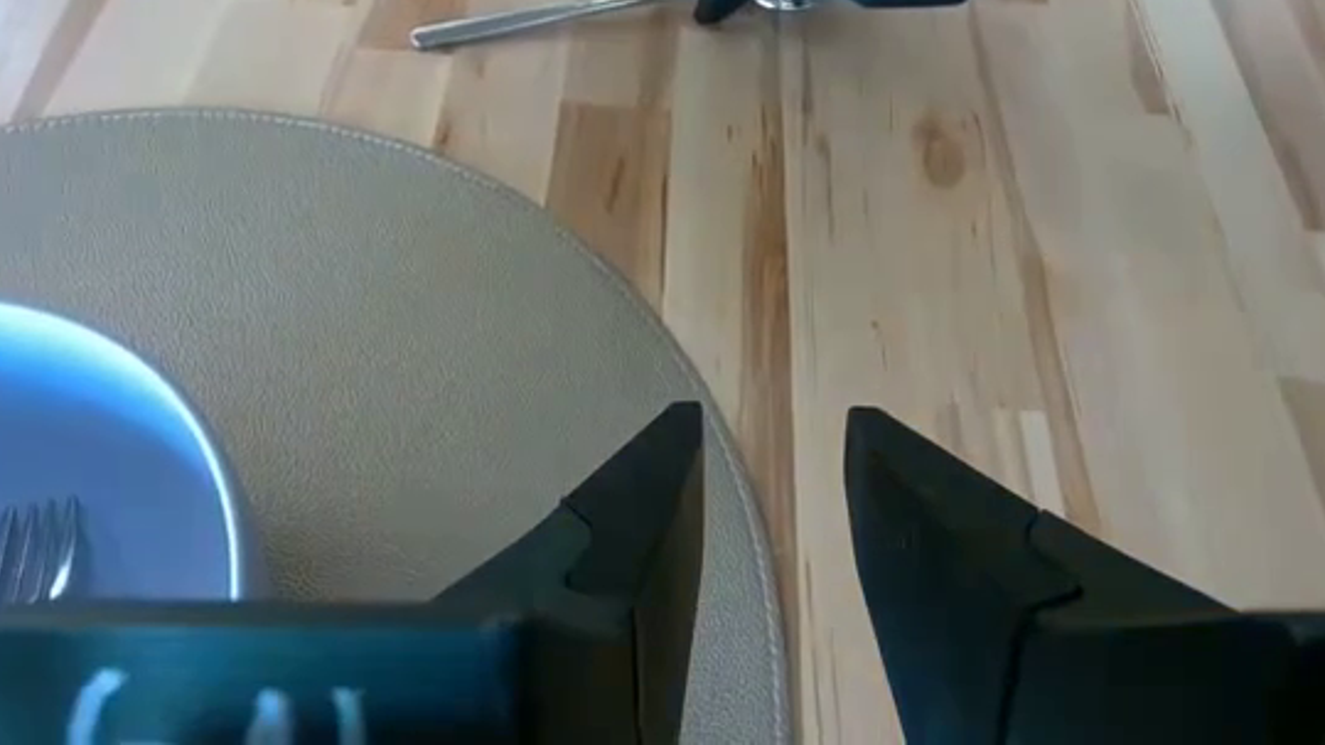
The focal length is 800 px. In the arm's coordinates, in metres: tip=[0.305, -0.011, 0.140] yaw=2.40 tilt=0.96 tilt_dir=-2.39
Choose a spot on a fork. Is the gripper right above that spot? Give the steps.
Fork: pixel (23, 554)
Spot straight below the gripper: (696, 657)
Gap right in the image ≈ -0.176 m
Gap up in the image ≈ 0.018 m
Image right, in the arm's axes = (cos(yaw), sin(yaw)) = (cos(2.40), sin(2.40)) = (-0.737, 0.675)
Image up, in the arm's axes = (-sin(yaw), cos(yaw)) = (-0.675, -0.737)
Move = gap right * image right + gap up * image up = -0.176 * (-0.737, 0.675) + 0.018 * (-0.675, -0.737) = (0.118, -0.132) m
Goal = tip + move = (0.305, -0.011) + (0.118, -0.132) = (0.423, -0.143) m
Distance to move = sqrt(0.118^2 + (-0.132)^2) = 0.177 m
Lined up (within 0.02 m)? 0.177 >= 0.02, so no
